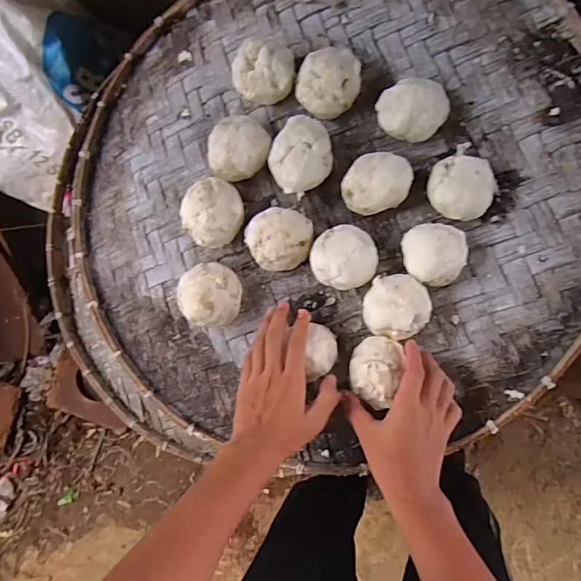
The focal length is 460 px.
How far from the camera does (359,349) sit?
542mm

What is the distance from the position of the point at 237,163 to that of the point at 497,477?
1022 millimetres

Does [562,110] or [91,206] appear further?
[91,206]

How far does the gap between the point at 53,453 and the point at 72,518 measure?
0.180 m

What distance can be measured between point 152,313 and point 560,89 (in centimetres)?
59.1

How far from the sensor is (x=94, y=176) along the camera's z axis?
0.705 m

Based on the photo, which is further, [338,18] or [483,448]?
[483,448]

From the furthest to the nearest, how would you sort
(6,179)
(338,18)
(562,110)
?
(6,179)
(338,18)
(562,110)

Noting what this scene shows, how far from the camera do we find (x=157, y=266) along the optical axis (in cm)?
64.1

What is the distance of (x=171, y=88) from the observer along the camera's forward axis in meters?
0.665

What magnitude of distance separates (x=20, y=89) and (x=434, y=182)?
0.713 meters

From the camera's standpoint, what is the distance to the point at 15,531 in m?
1.231

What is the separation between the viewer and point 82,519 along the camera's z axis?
1236mm

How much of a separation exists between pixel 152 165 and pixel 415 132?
367mm

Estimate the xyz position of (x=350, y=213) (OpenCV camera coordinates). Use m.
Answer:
(0.078, -0.099, 0.590)

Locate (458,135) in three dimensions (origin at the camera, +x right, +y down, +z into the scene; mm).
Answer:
(214, -197, 580)

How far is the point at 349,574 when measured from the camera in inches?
26.19

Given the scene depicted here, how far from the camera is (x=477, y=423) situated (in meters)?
0.526

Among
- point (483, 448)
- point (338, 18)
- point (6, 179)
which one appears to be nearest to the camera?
point (338, 18)

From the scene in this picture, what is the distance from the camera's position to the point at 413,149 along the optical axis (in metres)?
0.589

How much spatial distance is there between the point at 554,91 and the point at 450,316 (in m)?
0.297

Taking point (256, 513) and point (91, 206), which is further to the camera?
point (256, 513)

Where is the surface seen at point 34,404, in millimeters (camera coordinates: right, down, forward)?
(-700, 310, 1256)
